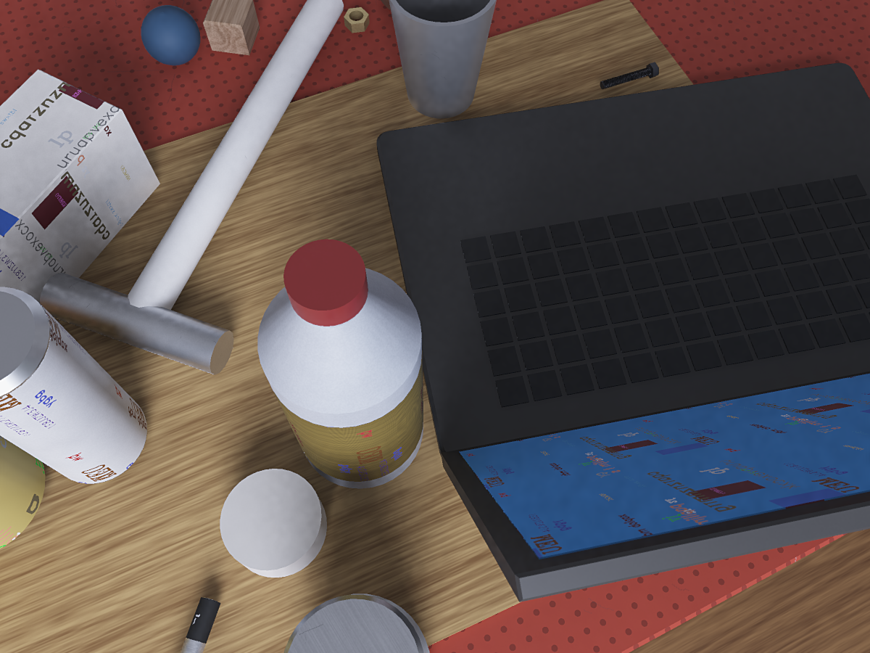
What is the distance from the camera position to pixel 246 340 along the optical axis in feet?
1.534

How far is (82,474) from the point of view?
1.338ft

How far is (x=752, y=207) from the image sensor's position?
1.628 feet

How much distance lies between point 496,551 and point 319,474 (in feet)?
0.656

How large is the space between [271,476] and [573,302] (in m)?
0.201

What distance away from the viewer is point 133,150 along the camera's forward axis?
47.7 cm

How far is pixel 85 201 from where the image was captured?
1.506ft

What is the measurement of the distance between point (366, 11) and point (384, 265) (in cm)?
22.3

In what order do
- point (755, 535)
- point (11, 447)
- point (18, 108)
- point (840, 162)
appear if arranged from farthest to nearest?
point (840, 162) → point (18, 108) → point (11, 447) → point (755, 535)

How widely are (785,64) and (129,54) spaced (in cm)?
47.8

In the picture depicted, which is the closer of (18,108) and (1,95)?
(18,108)

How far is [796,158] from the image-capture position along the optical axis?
514 mm

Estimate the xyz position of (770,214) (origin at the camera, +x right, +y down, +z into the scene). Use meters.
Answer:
(0.212, -0.071, 0.495)

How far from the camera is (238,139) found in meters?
0.501

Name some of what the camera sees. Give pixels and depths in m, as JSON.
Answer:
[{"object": "bolt", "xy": [648, 71], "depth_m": 0.553}, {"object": "laptop", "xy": [646, 321], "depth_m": 0.462}]

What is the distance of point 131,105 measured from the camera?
54.9 centimetres

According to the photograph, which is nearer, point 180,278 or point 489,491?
point 489,491

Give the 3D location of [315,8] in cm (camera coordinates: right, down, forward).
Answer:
(-8.5, -22.4, 55.2)
